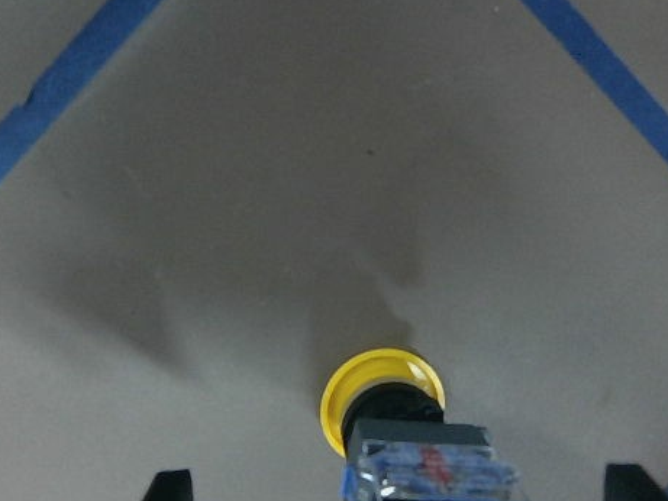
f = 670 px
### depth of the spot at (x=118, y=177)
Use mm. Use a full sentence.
The camera's distance to the spot at (x=118, y=177) comes out to 190mm.

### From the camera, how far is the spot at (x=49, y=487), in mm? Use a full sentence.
The distance from the camera to the spot at (x=49, y=487) is 210mm.

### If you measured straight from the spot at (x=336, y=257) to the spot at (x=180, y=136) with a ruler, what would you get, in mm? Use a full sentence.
The spot at (x=180, y=136) lies at a distance from the spot at (x=336, y=257) of about 57mm.

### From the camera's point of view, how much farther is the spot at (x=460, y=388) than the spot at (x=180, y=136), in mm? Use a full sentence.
Compared with the spot at (x=180, y=136), the spot at (x=460, y=388) is farther from the lens by 29mm.

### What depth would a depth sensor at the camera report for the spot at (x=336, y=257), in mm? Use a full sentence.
The spot at (x=336, y=257) is at a depth of 202mm.

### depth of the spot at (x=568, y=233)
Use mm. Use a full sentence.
The range from the camera to the spot at (x=568, y=233) is 210mm.

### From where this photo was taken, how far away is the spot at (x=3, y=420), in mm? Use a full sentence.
The camera's distance to the spot at (x=3, y=420) comes out to 203mm.

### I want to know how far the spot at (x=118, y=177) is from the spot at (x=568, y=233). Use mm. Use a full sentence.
A straight line from the spot at (x=118, y=177) to the spot at (x=568, y=233) would be 137mm long.

